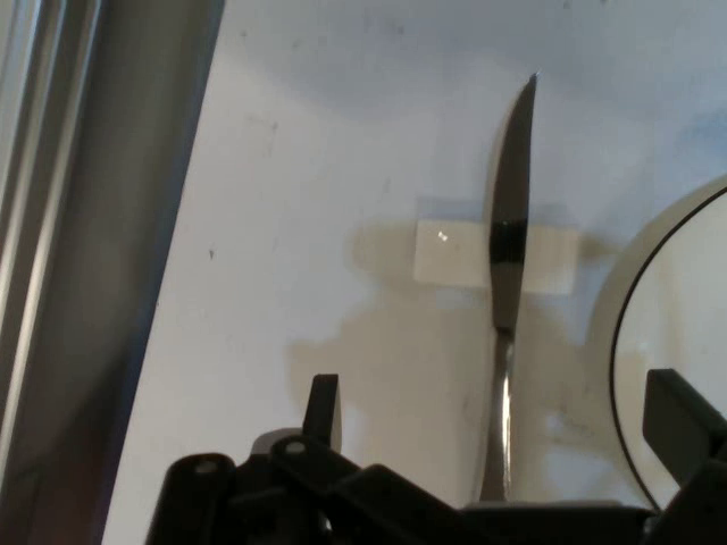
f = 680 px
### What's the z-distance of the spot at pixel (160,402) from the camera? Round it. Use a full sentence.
Measured from the camera, the spot at pixel (160,402) is 39 cm away.

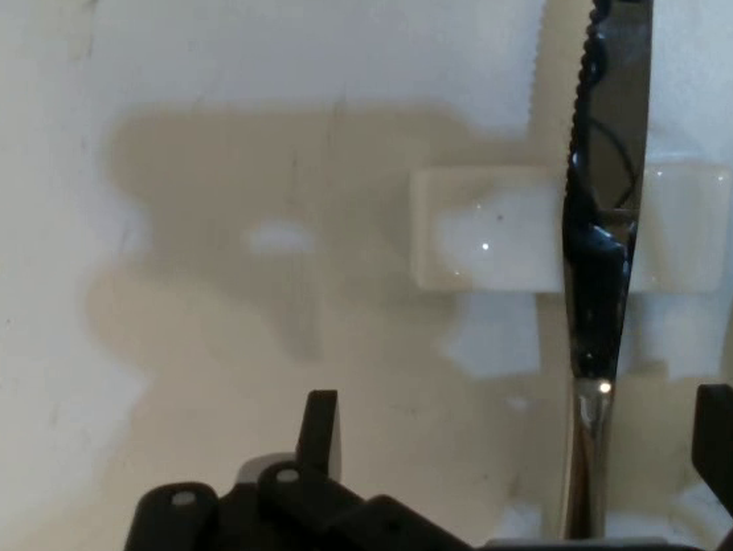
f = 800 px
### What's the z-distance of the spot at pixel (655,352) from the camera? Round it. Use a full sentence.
Measured from the camera, the spot at pixel (655,352) is 21 cm away.

